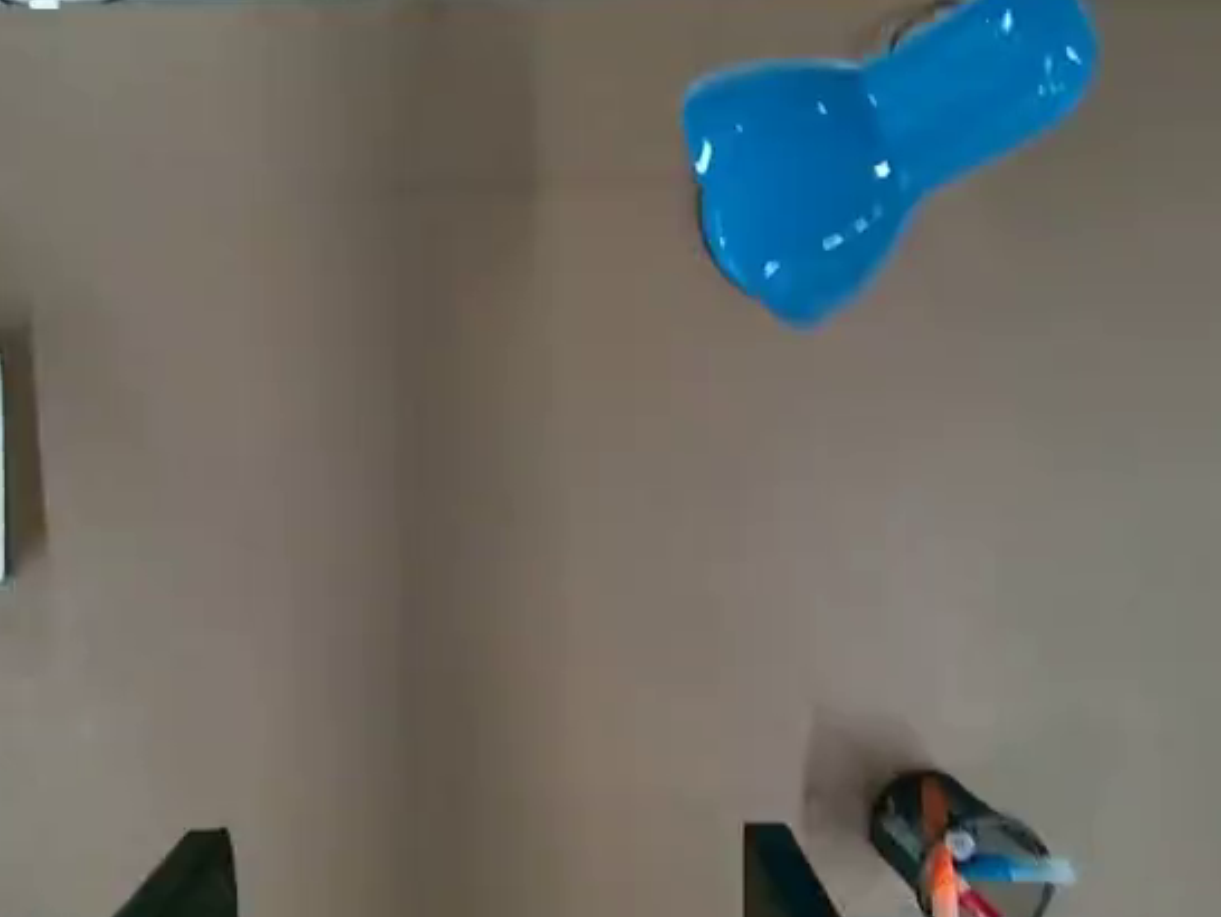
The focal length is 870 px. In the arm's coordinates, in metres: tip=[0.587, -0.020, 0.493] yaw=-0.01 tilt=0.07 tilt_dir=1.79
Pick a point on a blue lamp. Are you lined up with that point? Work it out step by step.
Blue lamp: pixel (817, 155)
Going straight down, the gripper lands at: (545, 567)
Gap right in the image ≈ 0.106 m
Gap up in the image ≈ 0.181 m
Image right, in the arm's axes = (cos(yaw), sin(yaw)) = (cos(-0.01), sin(-0.01)) = (1.000, -0.010)
Image up, in the arm's axes = (-sin(yaw), cos(yaw)) = (0.010, 1.000)
Move = gap right × image right + gap up × image up = 0.106 × (1.000, -0.010) + 0.181 × (0.010, 1.000) = (0.108, 0.180) m
Target = tip + move = (0.587, -0.020) + (0.108, 0.180) = (0.695, 0.160) m
Length of the move = √(0.108² + 0.180²) = 0.210 m
Lined up (within 0.02 m)? 0.210 ≥ 0.02, so no
